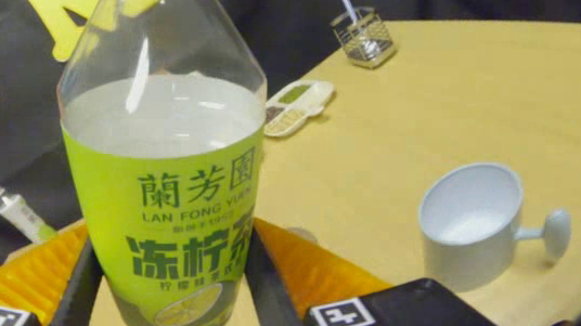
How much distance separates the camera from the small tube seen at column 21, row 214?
roughly 48.7 cm

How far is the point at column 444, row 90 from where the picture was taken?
roughly 49.6 cm

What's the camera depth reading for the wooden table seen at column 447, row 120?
roughly 43.9 cm

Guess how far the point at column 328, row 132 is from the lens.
roughly 56.9 cm

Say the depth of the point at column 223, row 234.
roughly 10.9 cm

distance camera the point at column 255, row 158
roughly 10.5 cm

